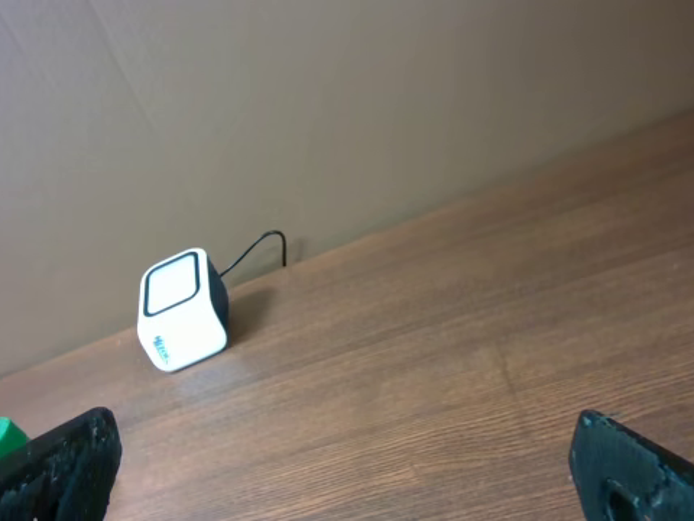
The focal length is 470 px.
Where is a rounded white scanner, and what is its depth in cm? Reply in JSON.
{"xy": [184, 294], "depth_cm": 52.1}
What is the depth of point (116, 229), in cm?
64.0
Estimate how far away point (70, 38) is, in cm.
53.9
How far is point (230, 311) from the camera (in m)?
0.602
